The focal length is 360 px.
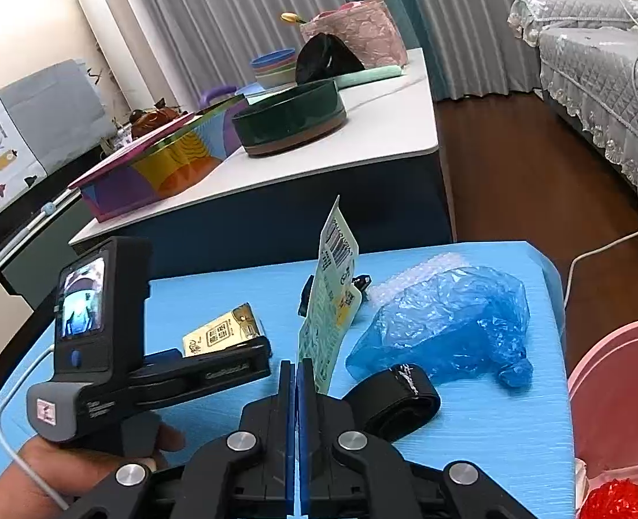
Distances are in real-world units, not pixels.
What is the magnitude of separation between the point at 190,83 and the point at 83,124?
0.88 meters

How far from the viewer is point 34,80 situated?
113.7cm

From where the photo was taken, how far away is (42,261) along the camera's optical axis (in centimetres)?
110.5

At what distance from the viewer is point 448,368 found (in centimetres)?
20.9

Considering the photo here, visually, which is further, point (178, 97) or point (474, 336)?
point (178, 97)

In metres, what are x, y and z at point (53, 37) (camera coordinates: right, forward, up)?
(-1.466, 1.296, 1.323)

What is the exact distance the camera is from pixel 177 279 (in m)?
0.46

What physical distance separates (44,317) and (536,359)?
1.53 meters

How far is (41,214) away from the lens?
118.5 centimetres

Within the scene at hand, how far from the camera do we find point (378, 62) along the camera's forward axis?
2.376 feet

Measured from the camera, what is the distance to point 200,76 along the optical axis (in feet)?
6.82

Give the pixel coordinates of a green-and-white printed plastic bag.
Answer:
(329,305)

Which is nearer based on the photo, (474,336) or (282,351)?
(474,336)

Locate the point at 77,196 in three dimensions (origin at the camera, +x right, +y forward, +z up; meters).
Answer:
(-1.060, 1.297, 0.302)

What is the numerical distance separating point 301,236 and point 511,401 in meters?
0.26

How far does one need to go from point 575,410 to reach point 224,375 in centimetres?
28.0

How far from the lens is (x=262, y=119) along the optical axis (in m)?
0.38

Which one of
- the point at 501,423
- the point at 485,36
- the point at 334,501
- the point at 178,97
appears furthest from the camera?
the point at 178,97
